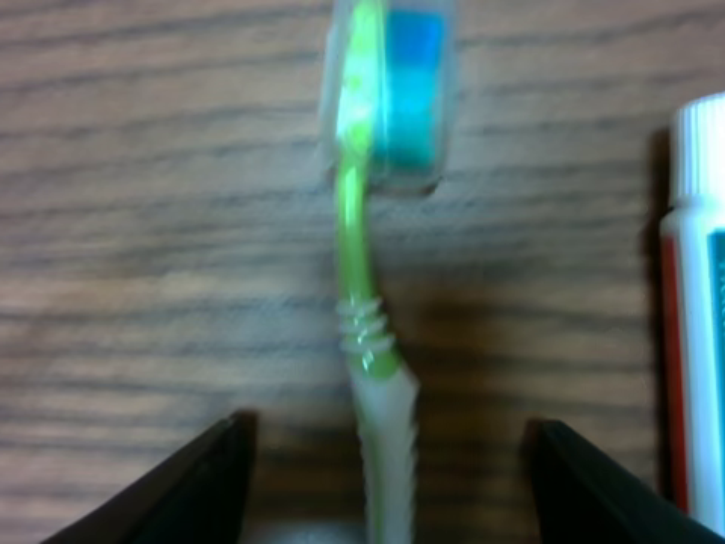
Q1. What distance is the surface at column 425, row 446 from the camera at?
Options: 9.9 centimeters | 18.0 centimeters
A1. 9.9 centimeters

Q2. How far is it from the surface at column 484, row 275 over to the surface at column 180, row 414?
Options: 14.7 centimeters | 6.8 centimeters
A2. 6.8 centimeters

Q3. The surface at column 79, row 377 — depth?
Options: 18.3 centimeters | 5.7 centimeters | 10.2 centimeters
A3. 10.2 centimeters

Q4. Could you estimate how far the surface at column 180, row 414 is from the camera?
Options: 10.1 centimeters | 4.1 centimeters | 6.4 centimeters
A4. 10.1 centimeters

